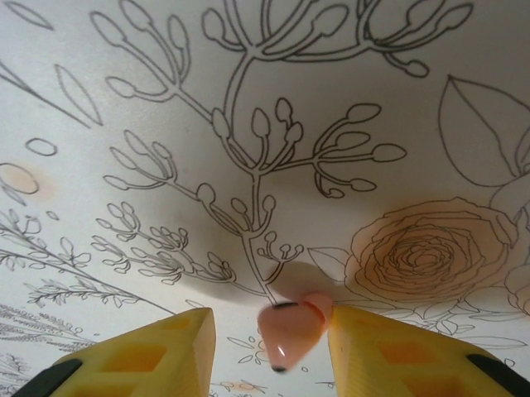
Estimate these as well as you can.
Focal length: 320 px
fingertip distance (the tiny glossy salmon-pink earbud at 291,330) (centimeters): 1.0
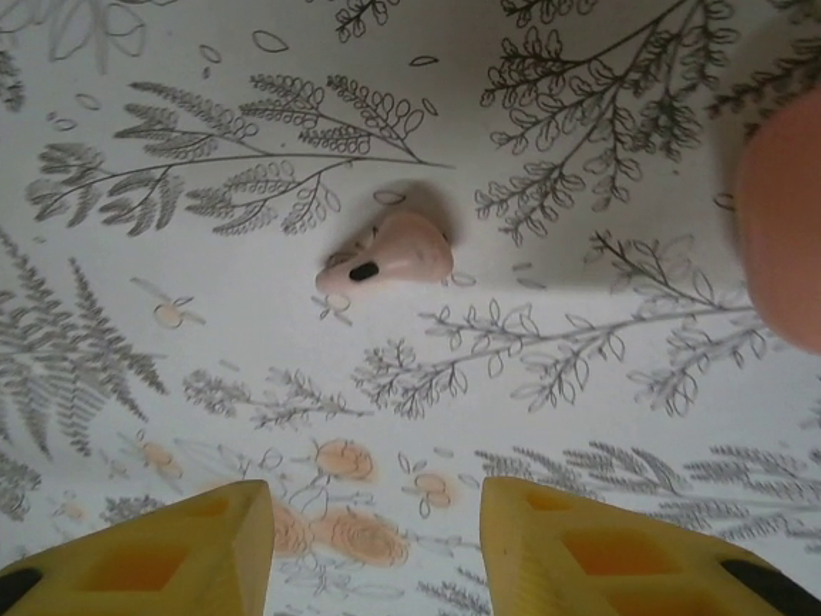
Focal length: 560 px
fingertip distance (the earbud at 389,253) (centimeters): 4.5
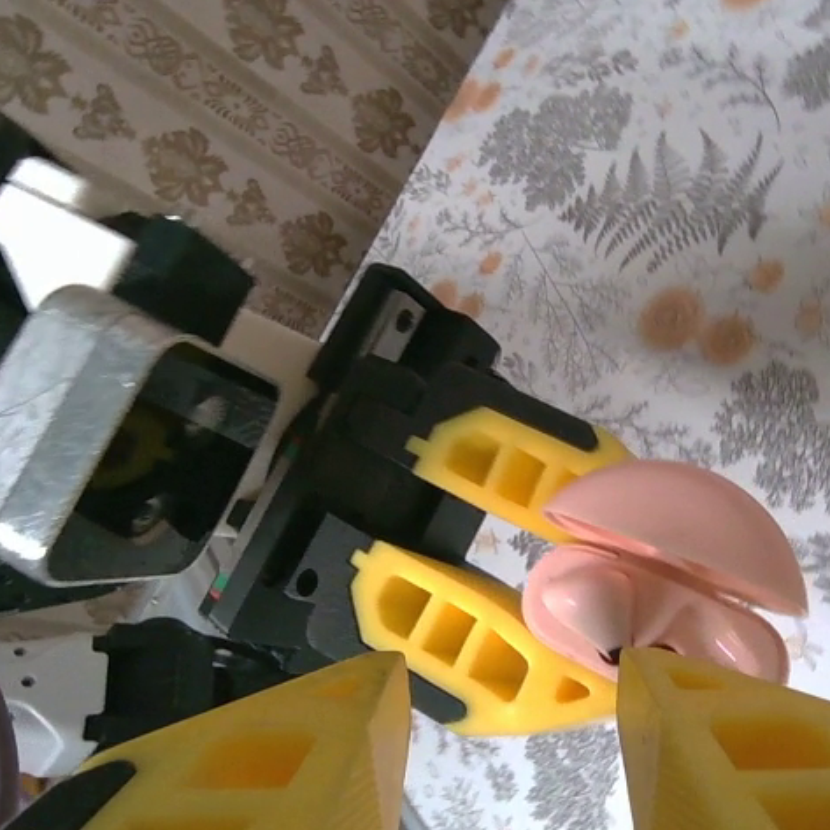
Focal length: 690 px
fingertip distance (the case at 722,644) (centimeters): 4.3
